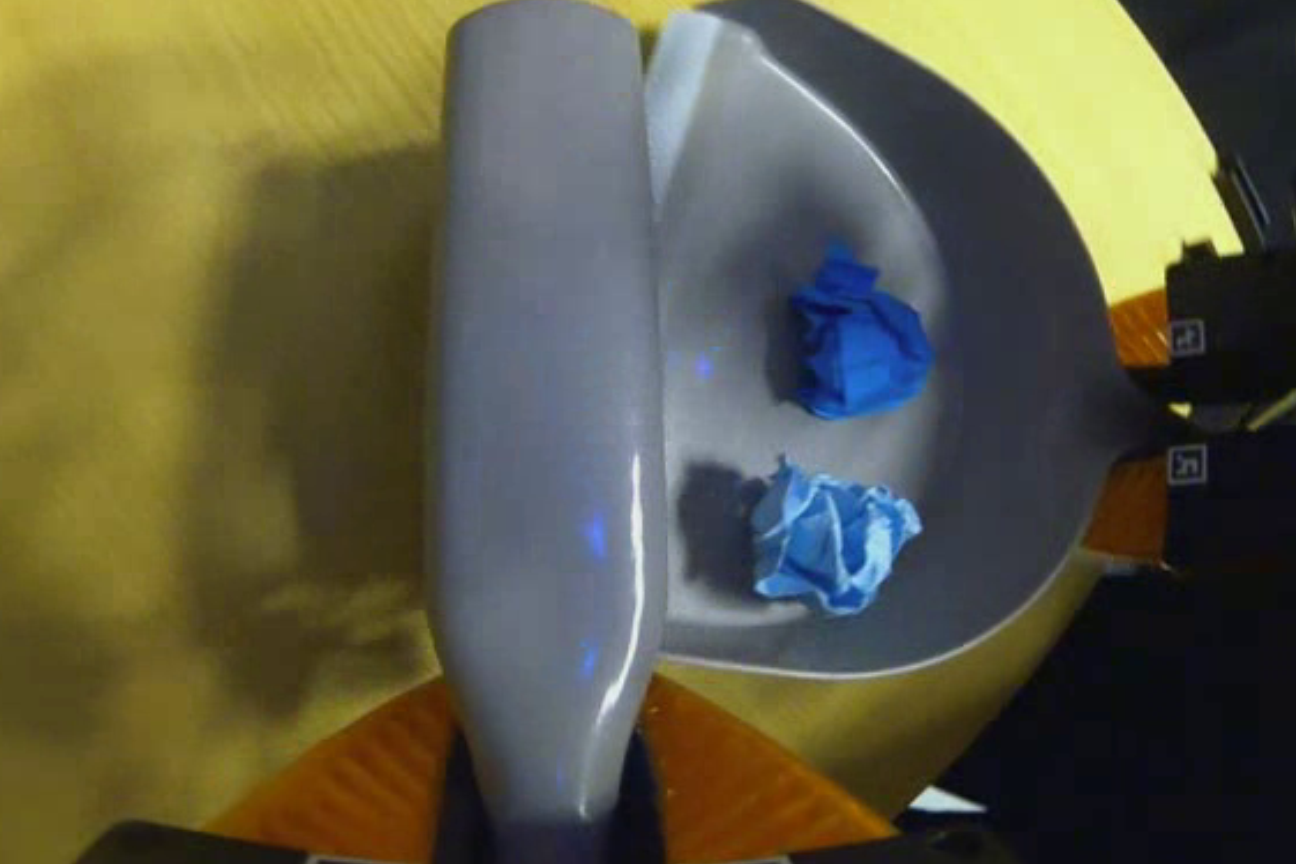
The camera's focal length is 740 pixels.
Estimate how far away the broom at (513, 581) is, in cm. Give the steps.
Actual size ≈ 3.1 cm
Opposite edges: (430, 581), (659, 581)
Size in the image = 659 − 430 = 229 px
Depth = focal length × actual size ÷ size in the image = 740 × 3.1 ÷ 229 = 10.0 cm
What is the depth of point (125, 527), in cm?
16.8
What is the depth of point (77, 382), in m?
0.168
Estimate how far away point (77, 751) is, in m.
0.154
